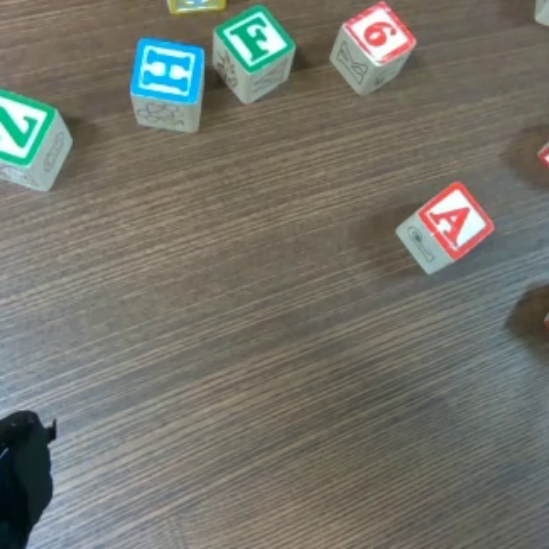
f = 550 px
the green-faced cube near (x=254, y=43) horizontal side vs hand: Left.
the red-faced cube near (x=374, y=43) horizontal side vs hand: Right.
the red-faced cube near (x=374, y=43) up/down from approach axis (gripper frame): Up 4.3 centimetres.
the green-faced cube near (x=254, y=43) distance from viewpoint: 25.8 centimetres.
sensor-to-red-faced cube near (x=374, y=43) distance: 27.2 centimetres.
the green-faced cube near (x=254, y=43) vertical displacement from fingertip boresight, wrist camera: Up 4.4 centimetres.
